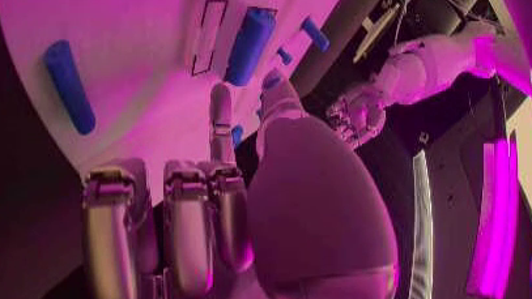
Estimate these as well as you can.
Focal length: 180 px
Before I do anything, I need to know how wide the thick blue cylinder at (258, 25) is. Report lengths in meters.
0.024
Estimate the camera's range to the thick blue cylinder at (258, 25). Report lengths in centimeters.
12.5
